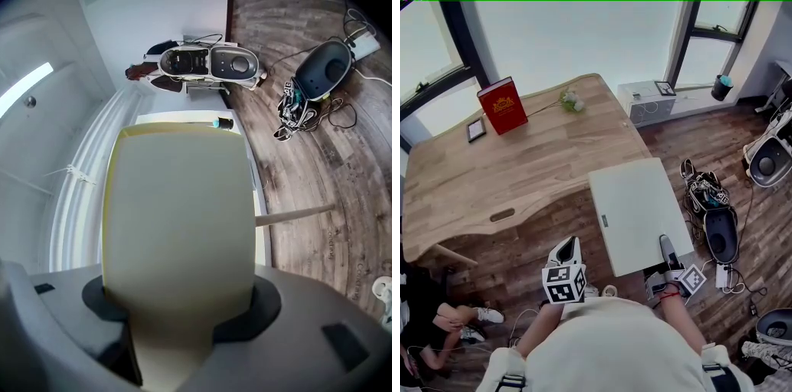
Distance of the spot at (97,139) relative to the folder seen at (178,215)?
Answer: about 70.9 inches
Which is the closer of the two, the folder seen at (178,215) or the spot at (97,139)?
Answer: the folder seen at (178,215)
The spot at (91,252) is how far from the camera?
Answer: about 37.3 inches
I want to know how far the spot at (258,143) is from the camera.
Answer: about 53.8 inches
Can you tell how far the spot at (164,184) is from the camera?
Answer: about 2.6 inches
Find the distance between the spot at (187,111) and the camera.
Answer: about 70.4 inches
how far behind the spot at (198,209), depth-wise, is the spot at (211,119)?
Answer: about 74.4 inches
